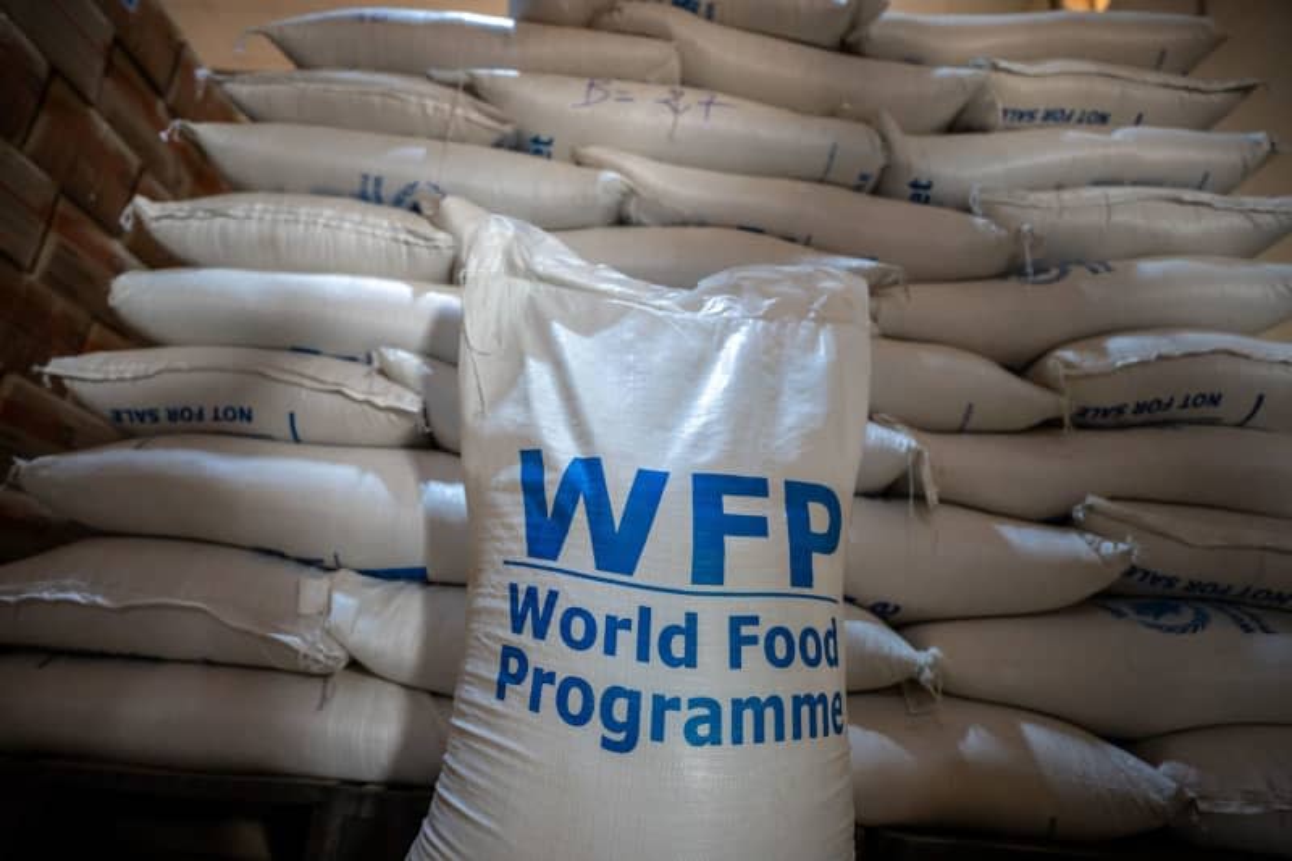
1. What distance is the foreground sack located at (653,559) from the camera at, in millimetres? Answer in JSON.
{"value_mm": 803}
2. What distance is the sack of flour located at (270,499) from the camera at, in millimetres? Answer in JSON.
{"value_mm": 1119}
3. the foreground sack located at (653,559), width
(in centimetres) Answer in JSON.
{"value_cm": 43.0}
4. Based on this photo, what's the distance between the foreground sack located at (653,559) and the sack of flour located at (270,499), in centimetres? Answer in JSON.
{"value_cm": 68.9}
